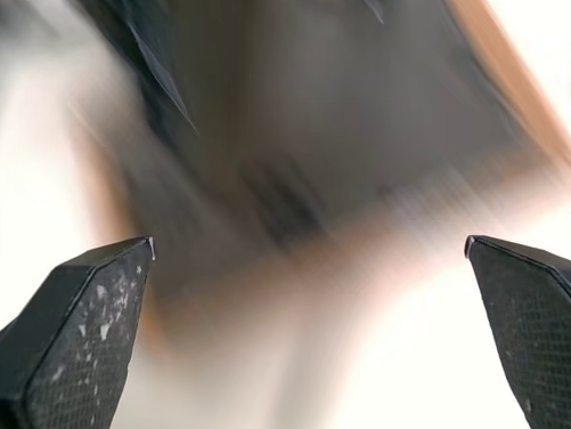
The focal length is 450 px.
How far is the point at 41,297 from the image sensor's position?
0.068 m

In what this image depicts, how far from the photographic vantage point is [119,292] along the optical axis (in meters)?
0.081

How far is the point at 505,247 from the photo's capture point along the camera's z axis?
89mm

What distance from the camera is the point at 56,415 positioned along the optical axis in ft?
0.198

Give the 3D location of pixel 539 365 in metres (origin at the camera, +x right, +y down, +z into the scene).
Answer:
(0.043, 0.026, 0.077)

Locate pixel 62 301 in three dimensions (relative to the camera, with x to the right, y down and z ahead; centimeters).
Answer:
(-3.3, 1.3, 6.6)

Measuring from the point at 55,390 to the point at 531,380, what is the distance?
0.251 ft

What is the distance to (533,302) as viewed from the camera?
78 mm

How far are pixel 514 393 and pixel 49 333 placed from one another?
0.082 m

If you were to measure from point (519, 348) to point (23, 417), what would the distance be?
3.17 inches

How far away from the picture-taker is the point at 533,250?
0.083 meters

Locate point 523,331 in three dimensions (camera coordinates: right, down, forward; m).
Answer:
(0.043, 0.021, 0.082)

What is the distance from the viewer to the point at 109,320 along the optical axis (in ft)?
0.252

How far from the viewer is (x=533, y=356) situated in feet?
0.258

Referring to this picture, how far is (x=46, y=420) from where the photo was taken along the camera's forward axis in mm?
58
